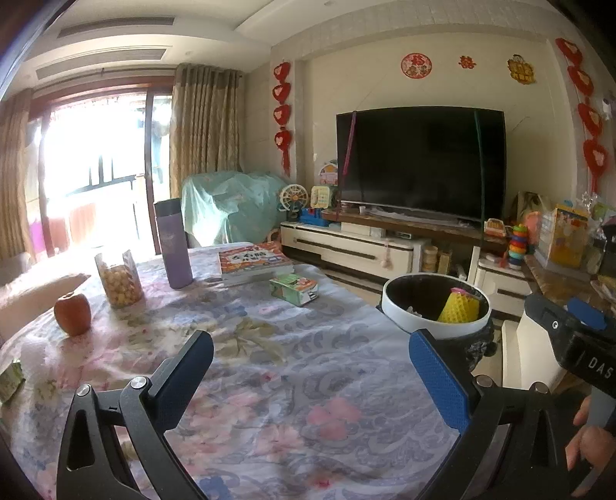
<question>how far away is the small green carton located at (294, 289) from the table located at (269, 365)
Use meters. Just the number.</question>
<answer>0.16</answer>
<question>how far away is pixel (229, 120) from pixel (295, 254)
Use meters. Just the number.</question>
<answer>1.79</answer>
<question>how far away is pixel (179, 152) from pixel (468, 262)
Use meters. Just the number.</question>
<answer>2.65</answer>
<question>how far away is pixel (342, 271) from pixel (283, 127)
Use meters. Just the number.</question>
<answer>1.43</answer>
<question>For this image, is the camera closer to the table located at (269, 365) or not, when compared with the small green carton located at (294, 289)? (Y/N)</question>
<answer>Y</answer>
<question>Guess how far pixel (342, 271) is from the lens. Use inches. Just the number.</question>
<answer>66</answer>
